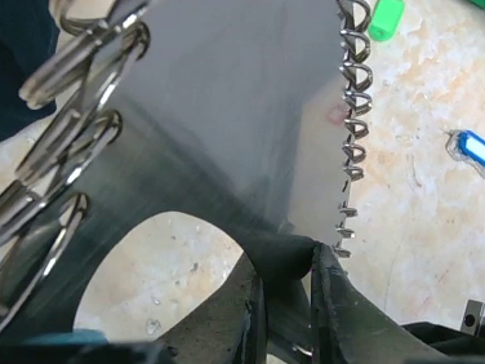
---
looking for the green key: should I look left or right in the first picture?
right
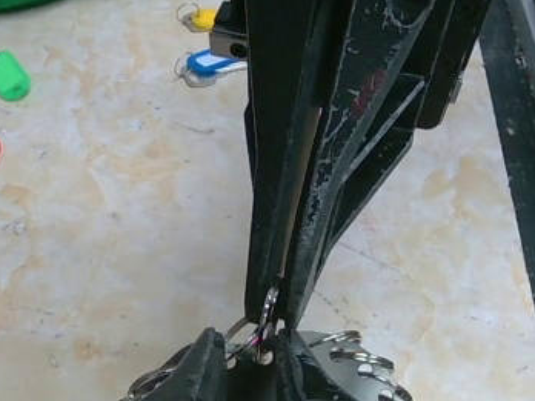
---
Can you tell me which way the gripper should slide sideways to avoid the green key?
right
